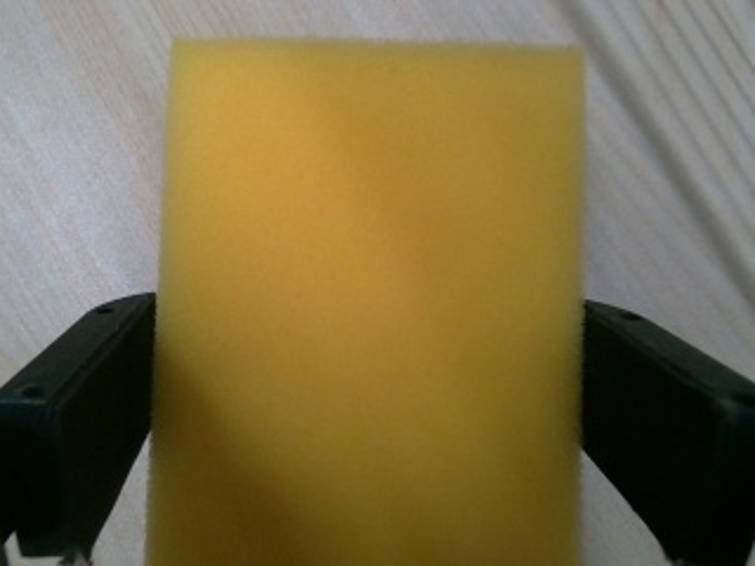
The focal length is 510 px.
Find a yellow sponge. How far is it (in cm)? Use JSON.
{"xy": [366, 357], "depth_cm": 8.0}
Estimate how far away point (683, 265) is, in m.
0.111
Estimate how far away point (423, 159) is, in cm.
8.1
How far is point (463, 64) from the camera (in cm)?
8.1
